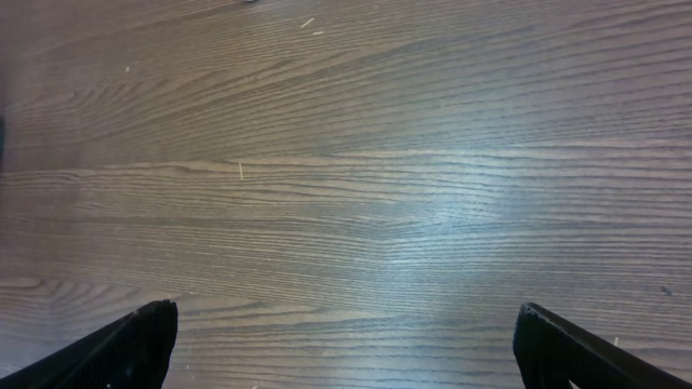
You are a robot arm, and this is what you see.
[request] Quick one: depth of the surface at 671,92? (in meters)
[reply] The camera sees the surface at 671,92 at a depth of 0.297 meters.
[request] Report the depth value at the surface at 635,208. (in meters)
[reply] The surface at 635,208 is at a depth of 0.292 meters.
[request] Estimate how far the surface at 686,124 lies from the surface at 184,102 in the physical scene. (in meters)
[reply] The straight-line distance between the surface at 184,102 and the surface at 686,124 is 0.533 meters.
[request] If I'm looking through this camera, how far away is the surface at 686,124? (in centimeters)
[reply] The range from the camera to the surface at 686,124 is 29.0 centimeters.
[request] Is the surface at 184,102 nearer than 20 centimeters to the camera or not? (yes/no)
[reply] no
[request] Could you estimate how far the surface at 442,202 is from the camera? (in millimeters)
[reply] The surface at 442,202 sits 343 millimeters from the camera.
